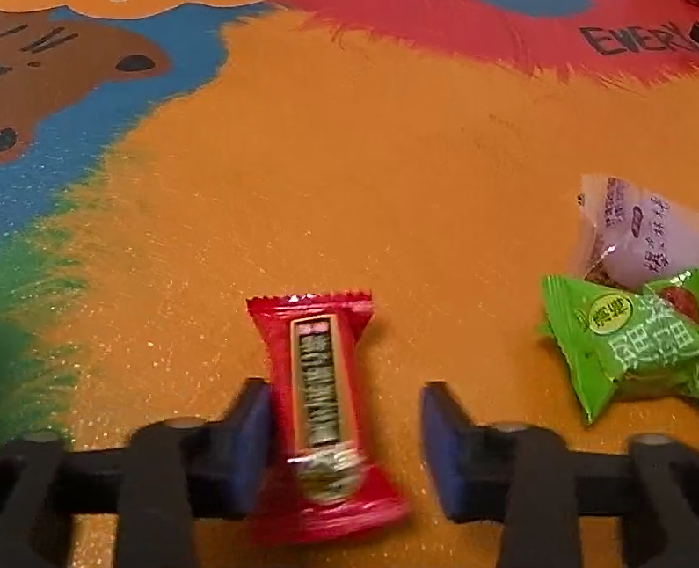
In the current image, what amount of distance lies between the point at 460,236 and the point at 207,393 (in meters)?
0.100

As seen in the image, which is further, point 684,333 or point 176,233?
point 176,233

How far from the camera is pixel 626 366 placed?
0.165 metres

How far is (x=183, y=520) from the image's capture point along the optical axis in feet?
0.249

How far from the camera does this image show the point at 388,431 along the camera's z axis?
17.2 centimetres

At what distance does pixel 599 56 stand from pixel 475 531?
0.861ft

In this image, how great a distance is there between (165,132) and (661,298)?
0.607 feet

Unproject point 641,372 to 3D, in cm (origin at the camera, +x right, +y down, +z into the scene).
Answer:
(8.0, 2.5, 16.6)

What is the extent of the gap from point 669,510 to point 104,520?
0.410ft

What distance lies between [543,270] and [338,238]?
6.9 cm

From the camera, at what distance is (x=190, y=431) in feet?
0.340

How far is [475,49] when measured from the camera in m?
0.301

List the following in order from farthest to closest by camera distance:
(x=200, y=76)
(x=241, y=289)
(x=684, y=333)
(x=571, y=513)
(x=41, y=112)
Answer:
(x=200, y=76) → (x=41, y=112) → (x=241, y=289) → (x=684, y=333) → (x=571, y=513)

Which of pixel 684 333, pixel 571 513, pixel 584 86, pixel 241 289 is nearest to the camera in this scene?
pixel 571 513

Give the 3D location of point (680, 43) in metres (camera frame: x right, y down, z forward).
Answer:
(0.203, -0.144, 0.344)

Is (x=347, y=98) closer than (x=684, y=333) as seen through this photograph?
No

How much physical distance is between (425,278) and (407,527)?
8.2cm

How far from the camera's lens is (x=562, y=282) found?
18.6 centimetres

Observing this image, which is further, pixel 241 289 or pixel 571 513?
pixel 241 289

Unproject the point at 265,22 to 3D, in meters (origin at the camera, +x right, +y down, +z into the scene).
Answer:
(-0.041, -0.127, 0.300)

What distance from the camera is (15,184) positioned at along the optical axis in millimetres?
215

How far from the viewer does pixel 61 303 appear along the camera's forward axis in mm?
186

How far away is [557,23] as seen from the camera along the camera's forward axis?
33.3cm
